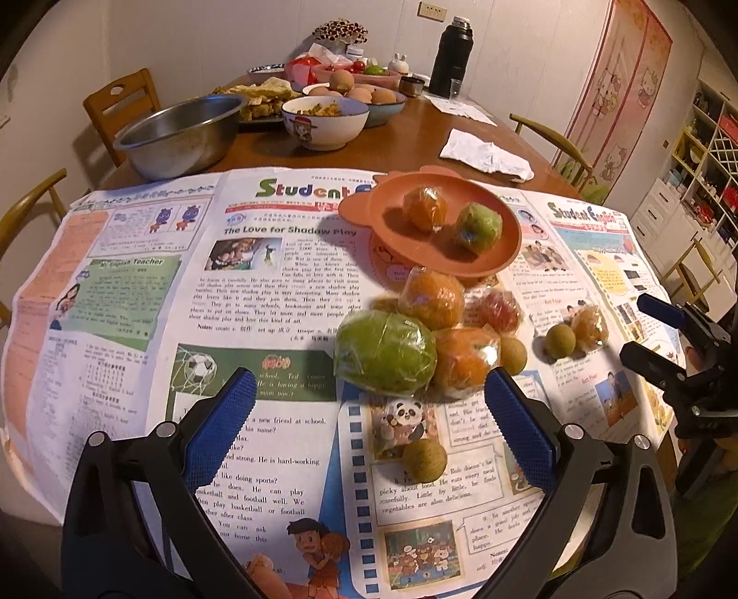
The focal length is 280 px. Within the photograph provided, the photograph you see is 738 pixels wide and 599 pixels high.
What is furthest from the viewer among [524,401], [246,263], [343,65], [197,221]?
[343,65]

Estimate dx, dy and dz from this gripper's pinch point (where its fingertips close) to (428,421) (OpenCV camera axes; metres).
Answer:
(0.034, 0.038, 0.017)

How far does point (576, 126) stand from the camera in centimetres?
116.0

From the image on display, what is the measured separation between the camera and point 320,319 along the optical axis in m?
0.181

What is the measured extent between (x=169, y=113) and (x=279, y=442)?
17.81 inches

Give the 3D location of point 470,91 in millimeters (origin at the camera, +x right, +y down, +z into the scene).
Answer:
(476, -948, 1015)

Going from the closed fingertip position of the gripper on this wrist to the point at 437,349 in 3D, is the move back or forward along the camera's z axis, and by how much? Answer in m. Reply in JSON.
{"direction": "forward", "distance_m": 0.020}

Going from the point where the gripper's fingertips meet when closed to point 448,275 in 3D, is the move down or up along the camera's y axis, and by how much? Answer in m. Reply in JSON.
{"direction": "up", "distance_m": 0.047}

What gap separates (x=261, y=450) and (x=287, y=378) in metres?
0.045

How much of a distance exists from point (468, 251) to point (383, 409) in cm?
15.7

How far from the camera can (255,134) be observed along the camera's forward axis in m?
0.362

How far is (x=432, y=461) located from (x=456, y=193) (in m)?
0.255

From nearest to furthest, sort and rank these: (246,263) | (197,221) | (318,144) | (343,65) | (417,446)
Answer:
1. (417,446)
2. (246,263)
3. (197,221)
4. (318,144)
5. (343,65)

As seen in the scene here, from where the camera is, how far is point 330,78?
0.390m

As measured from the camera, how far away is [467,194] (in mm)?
277

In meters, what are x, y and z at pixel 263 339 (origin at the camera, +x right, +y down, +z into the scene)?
(-0.065, 0.028, 0.166)

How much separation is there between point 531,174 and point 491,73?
1035 millimetres

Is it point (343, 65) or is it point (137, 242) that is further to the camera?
point (343, 65)

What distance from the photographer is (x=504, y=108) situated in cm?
108.9

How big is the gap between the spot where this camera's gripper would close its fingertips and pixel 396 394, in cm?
2.4

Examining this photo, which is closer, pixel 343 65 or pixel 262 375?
pixel 262 375

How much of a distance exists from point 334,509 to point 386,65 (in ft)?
4.295

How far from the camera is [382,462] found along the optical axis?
0.431 ft

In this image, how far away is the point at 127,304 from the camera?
161mm

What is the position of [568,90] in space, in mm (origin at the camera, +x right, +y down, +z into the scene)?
(1109, -1136, 968)

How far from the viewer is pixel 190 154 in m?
0.244
